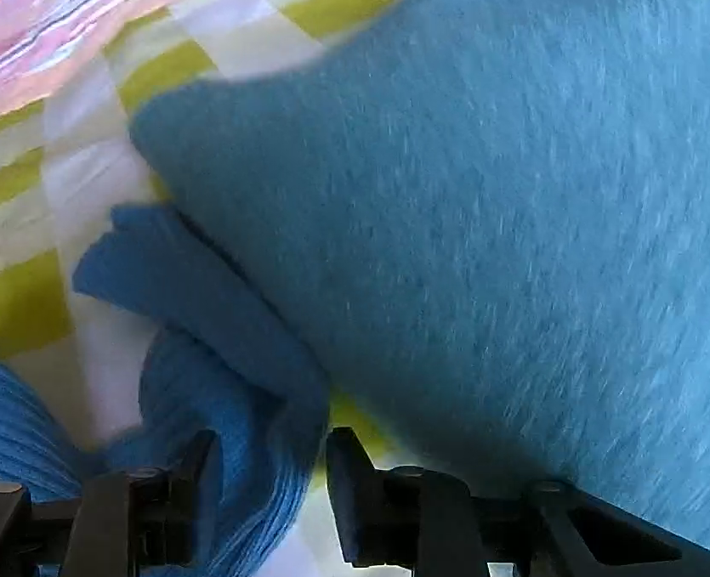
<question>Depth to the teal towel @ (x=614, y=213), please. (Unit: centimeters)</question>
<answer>About 11.8 centimeters.</answer>
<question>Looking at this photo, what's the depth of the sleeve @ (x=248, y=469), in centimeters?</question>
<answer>About 14.5 centimeters.</answer>
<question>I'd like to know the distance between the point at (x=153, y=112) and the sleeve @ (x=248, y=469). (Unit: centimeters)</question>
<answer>About 15.0 centimeters.</answer>
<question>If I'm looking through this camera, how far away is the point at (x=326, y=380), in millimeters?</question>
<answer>About 152 millimeters.</answer>
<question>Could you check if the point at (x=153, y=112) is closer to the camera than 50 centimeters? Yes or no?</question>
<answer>Yes.</answer>
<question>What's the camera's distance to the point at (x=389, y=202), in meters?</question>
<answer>About 0.142 meters.</answer>
